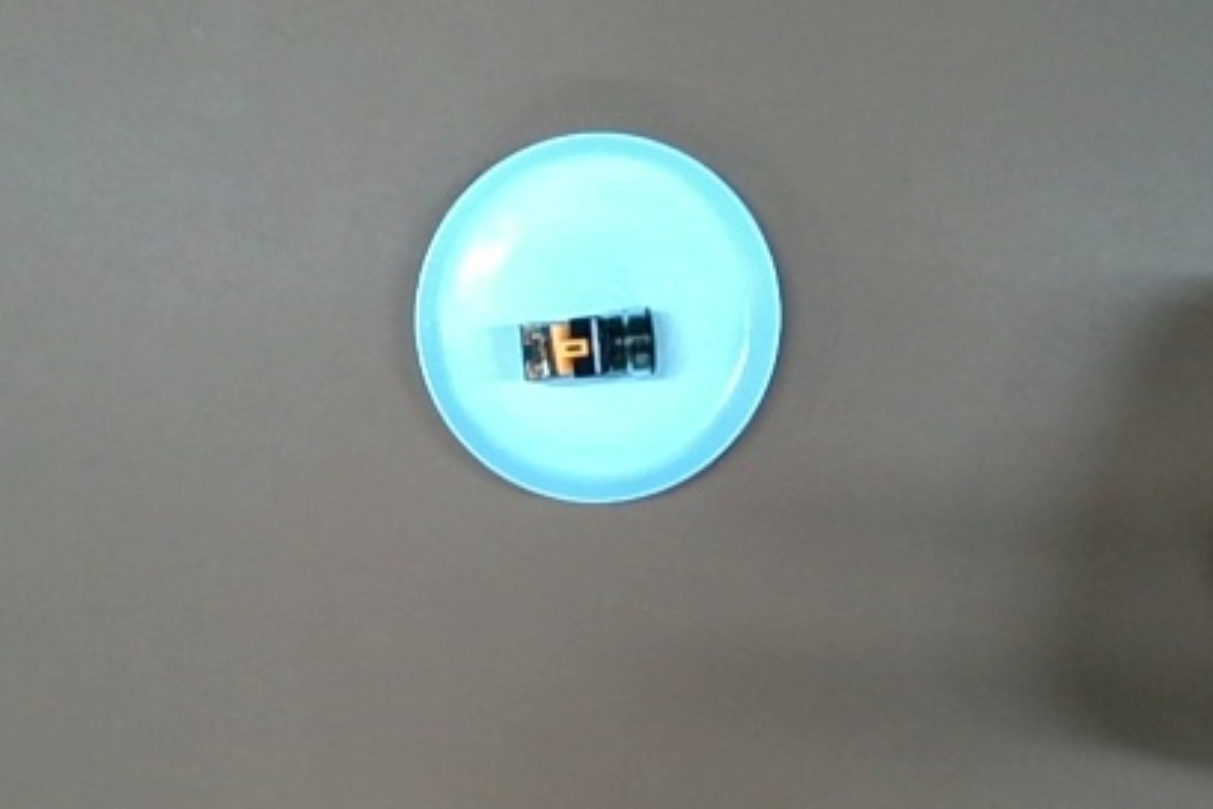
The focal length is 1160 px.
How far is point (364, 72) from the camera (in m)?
0.590
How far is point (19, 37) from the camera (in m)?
0.594
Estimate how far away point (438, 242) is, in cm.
58.8
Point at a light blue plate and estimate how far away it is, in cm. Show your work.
Position in the image: (575, 227)
Edge pixels: (599, 135), (599, 501)
Apparent size = 501 - 135 = 366 px
Actual size ≈ 18.6 cm
Distance = focal length · actual size / apparent size = 1160 · 18.6 / 366 = 59.0 cm
